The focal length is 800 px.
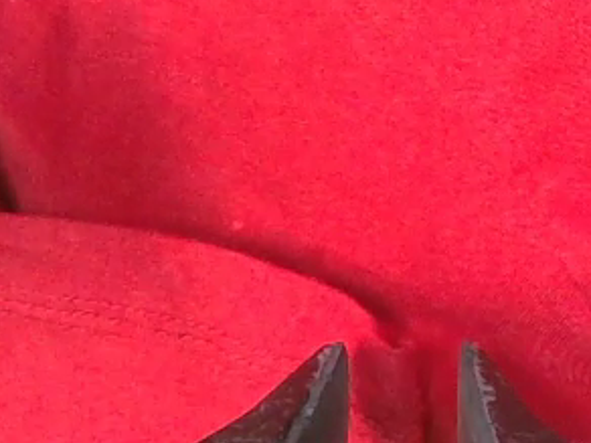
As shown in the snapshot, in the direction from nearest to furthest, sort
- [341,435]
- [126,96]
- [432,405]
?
[341,435] < [432,405] < [126,96]

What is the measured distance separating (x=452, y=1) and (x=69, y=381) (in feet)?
0.366

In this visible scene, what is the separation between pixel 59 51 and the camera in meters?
0.186

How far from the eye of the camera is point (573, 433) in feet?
0.491

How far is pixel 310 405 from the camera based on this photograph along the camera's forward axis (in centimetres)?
11.1

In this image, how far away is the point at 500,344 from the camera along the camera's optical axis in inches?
6.08

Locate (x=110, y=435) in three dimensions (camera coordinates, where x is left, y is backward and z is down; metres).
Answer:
(0.039, -0.178, 0.046)

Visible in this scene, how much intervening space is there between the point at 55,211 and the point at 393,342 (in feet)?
0.263

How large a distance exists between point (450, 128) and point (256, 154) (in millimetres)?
45

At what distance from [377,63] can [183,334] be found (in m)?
0.068

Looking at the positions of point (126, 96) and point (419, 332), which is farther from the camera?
point (126, 96)

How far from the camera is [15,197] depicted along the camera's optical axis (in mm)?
190

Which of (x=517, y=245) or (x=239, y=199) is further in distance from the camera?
(x=239, y=199)

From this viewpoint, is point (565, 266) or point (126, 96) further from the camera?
point (126, 96)

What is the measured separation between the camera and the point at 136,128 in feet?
0.607

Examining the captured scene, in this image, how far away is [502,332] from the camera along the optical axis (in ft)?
0.505

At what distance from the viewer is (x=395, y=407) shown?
0.155m

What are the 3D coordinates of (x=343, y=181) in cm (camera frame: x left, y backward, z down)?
(-1.0, -16.7, -0.8)

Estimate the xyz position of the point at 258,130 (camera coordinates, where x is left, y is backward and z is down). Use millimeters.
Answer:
(7, -174, -19)

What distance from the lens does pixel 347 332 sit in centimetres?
15.8

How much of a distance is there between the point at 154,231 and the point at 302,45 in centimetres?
5.4

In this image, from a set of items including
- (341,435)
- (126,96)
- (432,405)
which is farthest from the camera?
(126,96)

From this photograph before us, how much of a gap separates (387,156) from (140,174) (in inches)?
2.27
